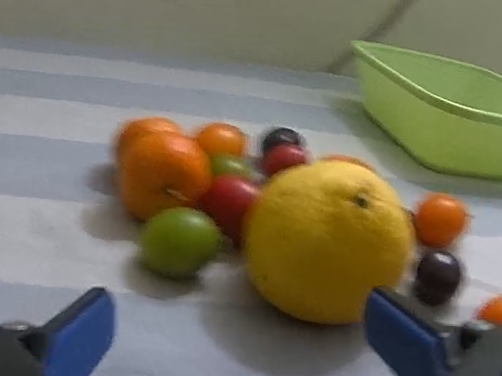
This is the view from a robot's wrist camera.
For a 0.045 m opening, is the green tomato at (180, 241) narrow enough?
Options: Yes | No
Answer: Yes
